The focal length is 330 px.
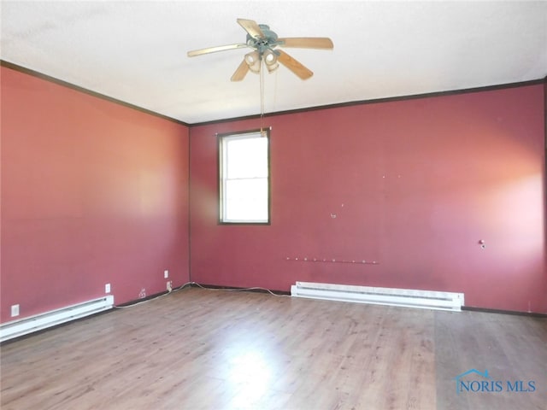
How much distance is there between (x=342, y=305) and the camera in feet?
14.8

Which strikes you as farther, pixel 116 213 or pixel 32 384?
pixel 116 213

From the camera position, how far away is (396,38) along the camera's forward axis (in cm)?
293

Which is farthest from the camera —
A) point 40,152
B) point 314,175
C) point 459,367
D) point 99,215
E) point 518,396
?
point 314,175

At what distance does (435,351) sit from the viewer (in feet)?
9.89

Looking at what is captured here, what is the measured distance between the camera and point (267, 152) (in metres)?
5.36

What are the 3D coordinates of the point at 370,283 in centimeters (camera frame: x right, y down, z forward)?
(137, 111, 463)

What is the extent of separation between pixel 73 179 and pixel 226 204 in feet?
7.95

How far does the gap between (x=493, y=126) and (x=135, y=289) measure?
5285 mm

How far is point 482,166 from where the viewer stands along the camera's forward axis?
418 centimetres

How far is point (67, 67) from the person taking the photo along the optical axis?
11.4 ft

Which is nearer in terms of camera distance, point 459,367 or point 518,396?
point 518,396

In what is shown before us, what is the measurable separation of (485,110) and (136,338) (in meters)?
4.92

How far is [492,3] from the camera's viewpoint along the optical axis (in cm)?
241

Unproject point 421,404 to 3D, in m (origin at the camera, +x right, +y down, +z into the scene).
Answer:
(1.00, 1.34, 2.20)

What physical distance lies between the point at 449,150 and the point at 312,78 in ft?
6.82

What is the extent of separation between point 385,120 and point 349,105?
22.0 inches

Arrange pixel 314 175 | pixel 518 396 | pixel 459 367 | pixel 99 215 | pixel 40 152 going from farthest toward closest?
pixel 314 175 → pixel 99 215 → pixel 40 152 → pixel 459 367 → pixel 518 396

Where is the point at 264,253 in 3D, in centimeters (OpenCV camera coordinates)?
(-15, 78, 529)

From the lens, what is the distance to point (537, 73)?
3.73m

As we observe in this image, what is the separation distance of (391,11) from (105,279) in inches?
171

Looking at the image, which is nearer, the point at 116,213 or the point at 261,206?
the point at 116,213

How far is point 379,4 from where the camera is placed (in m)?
2.41
